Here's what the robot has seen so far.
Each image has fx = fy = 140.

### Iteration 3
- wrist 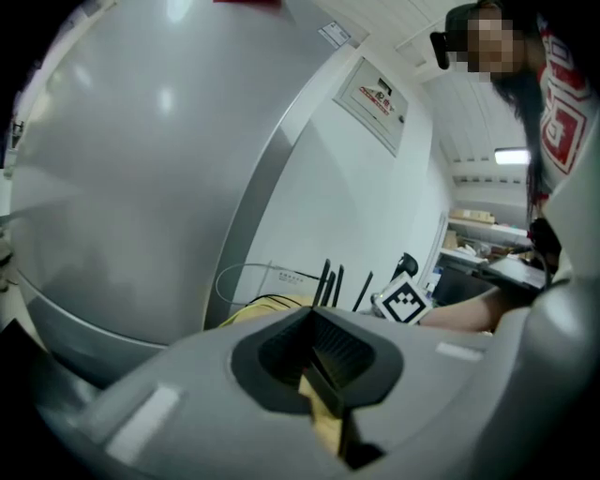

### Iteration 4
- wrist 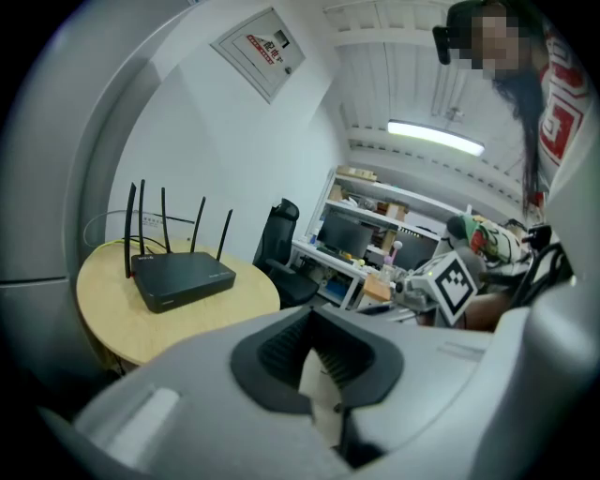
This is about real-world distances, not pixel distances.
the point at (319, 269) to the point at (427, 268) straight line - 1.875 m
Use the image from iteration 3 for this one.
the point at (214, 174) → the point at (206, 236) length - 0.085 m
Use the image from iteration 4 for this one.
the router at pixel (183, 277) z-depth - 0.260 m
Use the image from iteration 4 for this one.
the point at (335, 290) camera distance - 1.997 m
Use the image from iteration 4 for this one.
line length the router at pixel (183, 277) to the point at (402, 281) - 0.429 m
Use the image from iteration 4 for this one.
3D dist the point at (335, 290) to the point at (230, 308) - 1.916 m
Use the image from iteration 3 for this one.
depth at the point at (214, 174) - 0.160 m
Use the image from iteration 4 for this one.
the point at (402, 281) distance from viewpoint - 0.176 m
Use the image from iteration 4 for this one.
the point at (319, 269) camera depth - 1.986 m
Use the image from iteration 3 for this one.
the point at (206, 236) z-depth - 0.175 m
